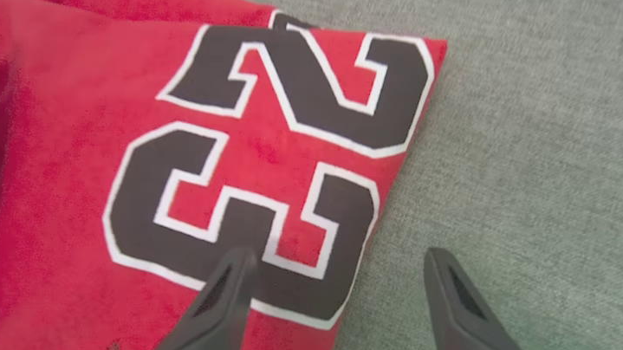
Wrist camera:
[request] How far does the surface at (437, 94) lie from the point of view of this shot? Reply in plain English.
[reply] The surface at (437, 94) sits 14.6 centimeters from the camera.
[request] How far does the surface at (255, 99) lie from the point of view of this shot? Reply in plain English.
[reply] The surface at (255, 99) sits 13.2 centimeters from the camera.
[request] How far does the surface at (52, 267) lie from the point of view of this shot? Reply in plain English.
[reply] The surface at (52, 267) sits 13.1 centimeters from the camera.
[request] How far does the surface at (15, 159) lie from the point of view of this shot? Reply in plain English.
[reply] The surface at (15, 159) sits 14.6 centimeters from the camera.
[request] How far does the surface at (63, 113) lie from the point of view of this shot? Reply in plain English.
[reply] The surface at (63, 113) sits 14.5 centimeters from the camera.
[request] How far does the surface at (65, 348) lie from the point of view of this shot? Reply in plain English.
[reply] The surface at (65, 348) sits 12.5 centimeters from the camera.
